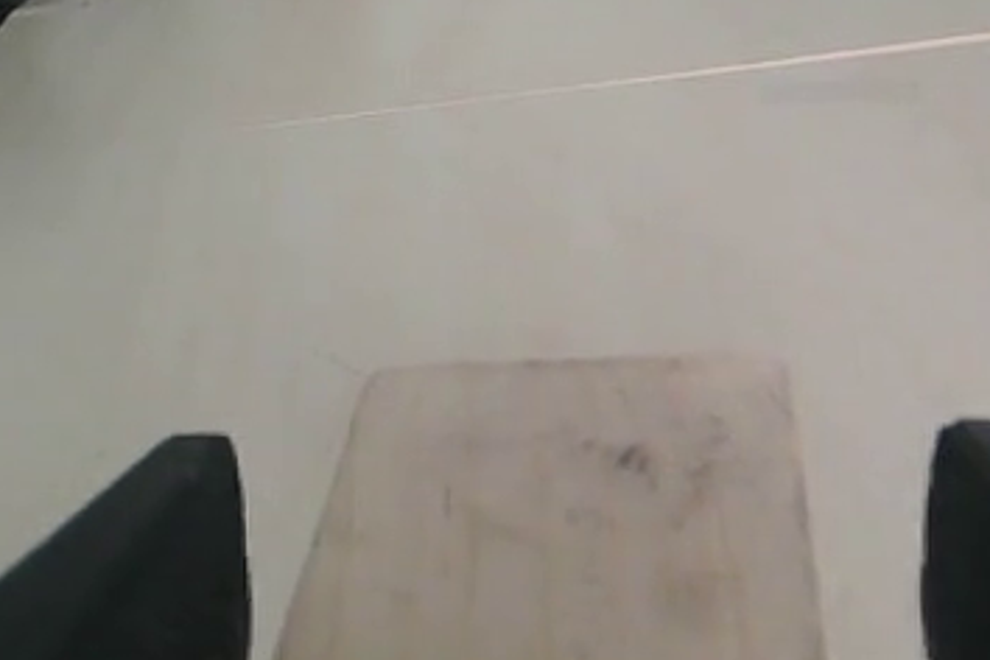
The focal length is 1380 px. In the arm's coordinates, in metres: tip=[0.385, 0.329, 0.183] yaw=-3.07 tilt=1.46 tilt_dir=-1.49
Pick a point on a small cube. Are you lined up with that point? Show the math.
Small cube: at (560, 566)
Going straight down, the gripper lands at: (587, 531)
Offset right in the picture ≈ -0.002 m
Offset up in the picture ≈ -0.004 m
Picture right, in the arm's axes = (cos(yaw), sin(yaw)) = (cos(-3.07), sin(-3.07)) = (-0.997, -0.072)
Picture up, in the arm's axes = (-sin(yaw), cos(yaw)) = (0.072, -0.997)
Move = offset right × picture right + offset up × picture up = -0.002 × (-0.997, -0.072) + (-0.004) × (0.072, -0.997) = (0.002, 0.004) m
New position = tip + move = (0.385, 0.329) + (0.002, 0.004) = (0.387, 0.333) m
Length of the move = √(0.002² + 0.004²) = 0.004 m
Lined up (within 0.02 m)? 0.004 < 0.02, so yes
